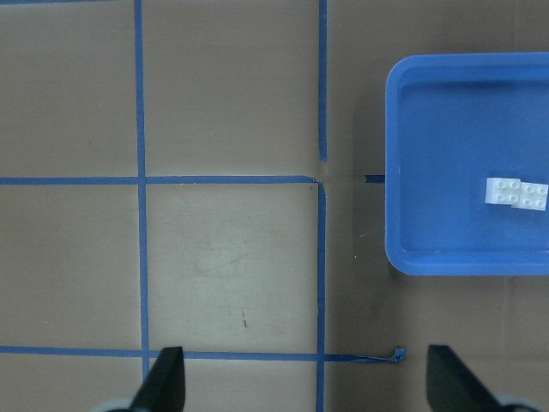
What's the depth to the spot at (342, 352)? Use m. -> 0.537
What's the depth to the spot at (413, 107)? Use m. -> 0.509
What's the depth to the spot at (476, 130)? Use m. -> 0.507
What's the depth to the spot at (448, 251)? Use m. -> 0.518
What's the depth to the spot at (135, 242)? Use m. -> 0.544
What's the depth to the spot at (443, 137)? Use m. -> 0.510
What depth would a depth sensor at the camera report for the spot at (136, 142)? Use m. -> 0.535
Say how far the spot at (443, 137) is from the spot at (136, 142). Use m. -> 0.403
